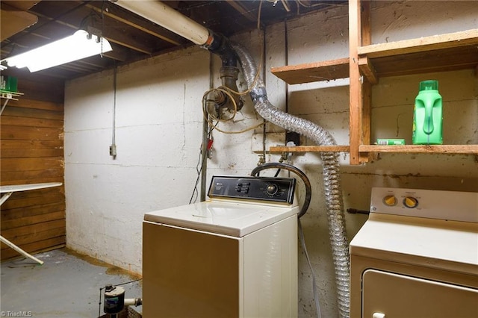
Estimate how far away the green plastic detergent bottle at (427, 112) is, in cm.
122.5
